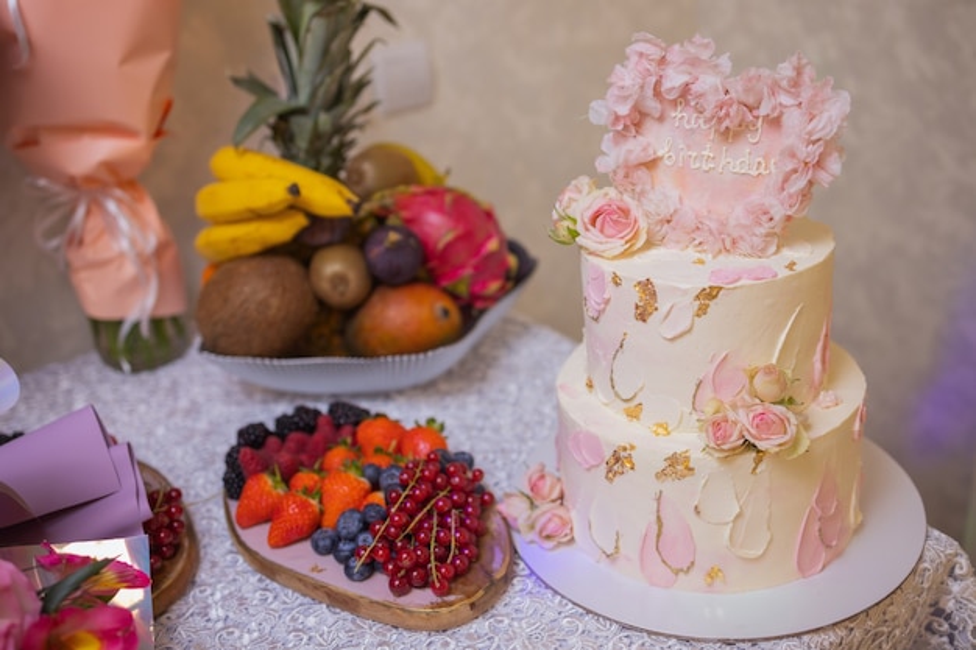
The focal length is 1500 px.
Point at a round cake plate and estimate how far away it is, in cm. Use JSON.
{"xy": [763, 607], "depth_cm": 107.0}
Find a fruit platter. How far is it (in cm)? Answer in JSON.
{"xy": [367, 516], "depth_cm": 112.3}
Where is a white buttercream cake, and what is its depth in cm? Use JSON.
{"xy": [705, 334], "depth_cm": 104.3}
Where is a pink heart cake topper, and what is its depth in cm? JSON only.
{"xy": [703, 151], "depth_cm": 107.1}
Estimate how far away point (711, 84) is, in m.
1.041
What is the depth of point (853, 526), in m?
1.133
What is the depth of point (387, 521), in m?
1.108
